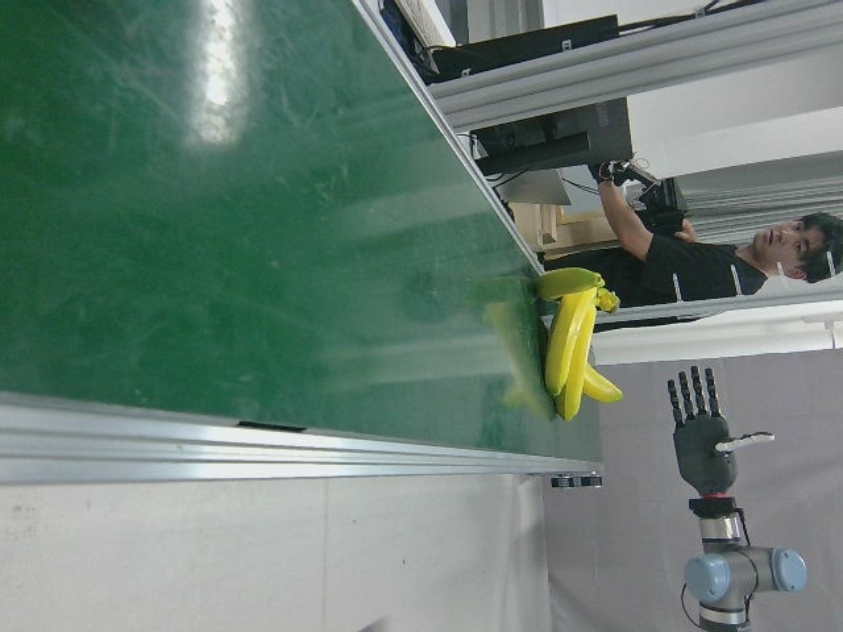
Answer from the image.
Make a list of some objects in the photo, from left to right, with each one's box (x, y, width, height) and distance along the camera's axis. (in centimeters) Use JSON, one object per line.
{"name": "yellow banana", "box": [536, 267, 69, 33], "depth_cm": 83.2}
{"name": "yellow banana", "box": [544, 287, 53, 109], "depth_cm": 82.8}
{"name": "yellow banana", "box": [564, 304, 33, 117], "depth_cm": 89.3}

